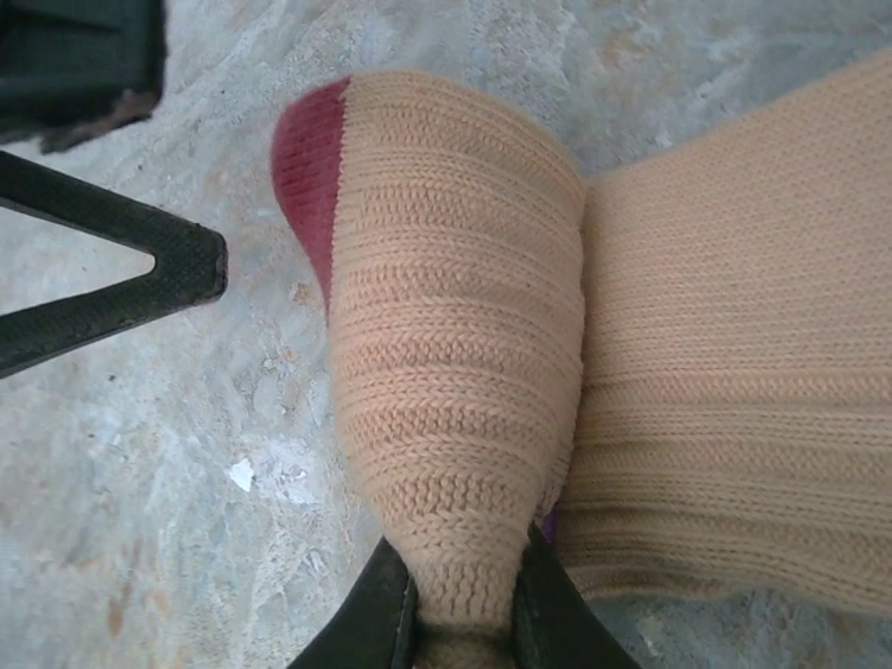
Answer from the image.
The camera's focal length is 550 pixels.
Aligning the TCP with the small white scrap near (243, 473) requires a shift to the left.
The sock near (432, 208) appears at a camera distance of 80 mm.
The alignment correction needed for the sock near (432, 208) in the tool frame is 5 mm to the left and 54 mm up.
The axial distance from the jaws to the small white scrap near (243, 473) is 54 mm.
